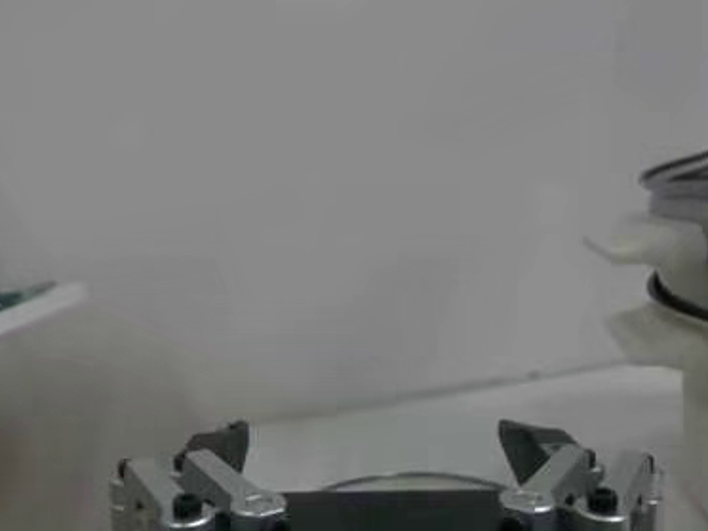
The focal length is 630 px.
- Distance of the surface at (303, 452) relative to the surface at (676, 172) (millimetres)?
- 412 millimetres.
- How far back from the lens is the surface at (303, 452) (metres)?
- 0.616 metres.
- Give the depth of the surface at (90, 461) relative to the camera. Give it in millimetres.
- 771 millimetres.
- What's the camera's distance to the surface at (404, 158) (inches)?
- 26.2 inches.
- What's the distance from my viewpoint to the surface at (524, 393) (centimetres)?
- 65.0 centimetres.
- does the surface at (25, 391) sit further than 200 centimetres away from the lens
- No.
